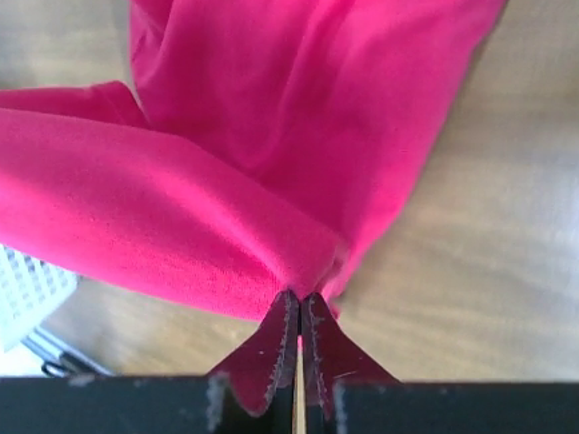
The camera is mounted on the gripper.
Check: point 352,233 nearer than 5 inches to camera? no
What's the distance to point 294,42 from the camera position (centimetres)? 24.6 centimetres
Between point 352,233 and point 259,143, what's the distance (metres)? 0.070 metres
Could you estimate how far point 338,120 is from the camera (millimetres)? 240 millimetres
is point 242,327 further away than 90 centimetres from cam no
